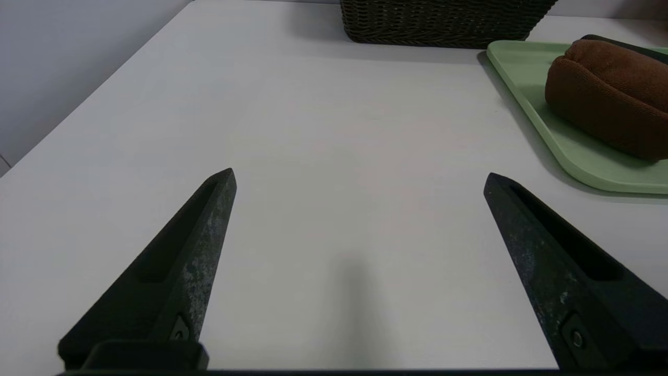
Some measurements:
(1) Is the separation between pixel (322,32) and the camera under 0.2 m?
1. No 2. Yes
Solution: 1.
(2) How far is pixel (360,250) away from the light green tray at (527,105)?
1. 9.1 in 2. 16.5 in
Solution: 1.
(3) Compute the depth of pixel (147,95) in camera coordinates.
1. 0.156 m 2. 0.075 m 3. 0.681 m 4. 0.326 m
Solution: 4.
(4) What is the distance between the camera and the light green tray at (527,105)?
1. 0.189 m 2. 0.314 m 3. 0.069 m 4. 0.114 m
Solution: 2.
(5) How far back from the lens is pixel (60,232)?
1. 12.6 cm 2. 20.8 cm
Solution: 2.
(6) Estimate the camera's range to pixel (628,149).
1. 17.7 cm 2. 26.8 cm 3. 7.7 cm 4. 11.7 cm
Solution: 2.
